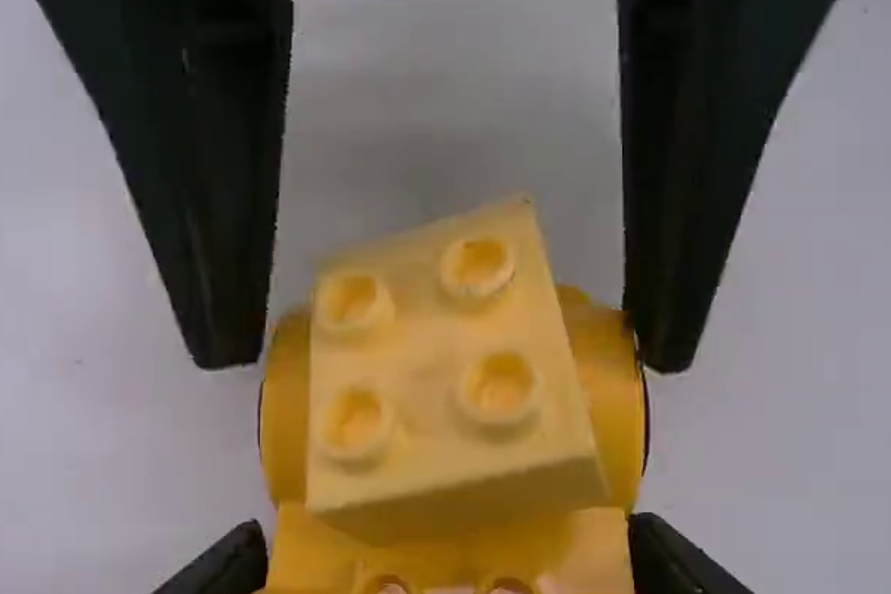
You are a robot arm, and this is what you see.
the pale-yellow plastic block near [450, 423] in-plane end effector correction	0 millimeters right, 37 millimeters up
